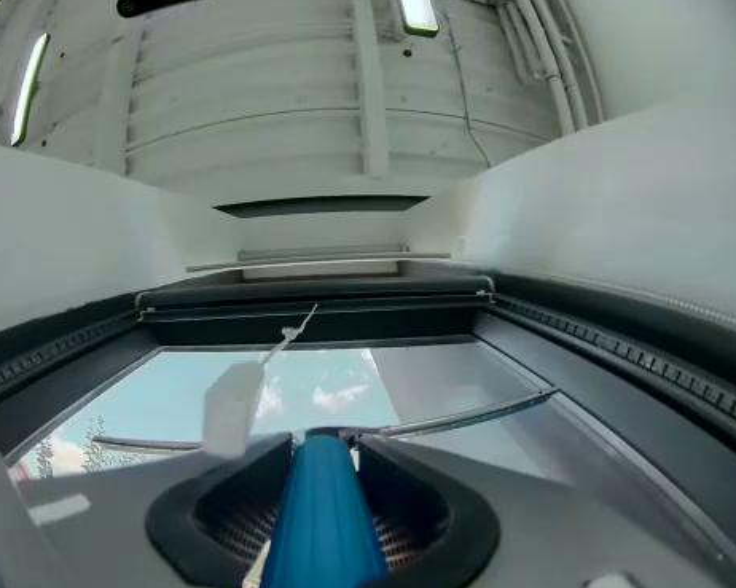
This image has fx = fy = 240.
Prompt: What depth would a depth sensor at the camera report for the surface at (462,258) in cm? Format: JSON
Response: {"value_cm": 66.0}

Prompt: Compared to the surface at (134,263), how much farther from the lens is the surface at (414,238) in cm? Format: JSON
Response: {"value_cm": 65.4}

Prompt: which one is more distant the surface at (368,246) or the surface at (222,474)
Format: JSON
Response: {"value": "surface at (368,246)"}

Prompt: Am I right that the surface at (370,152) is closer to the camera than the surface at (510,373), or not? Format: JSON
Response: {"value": false}

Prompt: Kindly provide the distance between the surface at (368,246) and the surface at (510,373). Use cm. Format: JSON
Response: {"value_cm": 87.5}

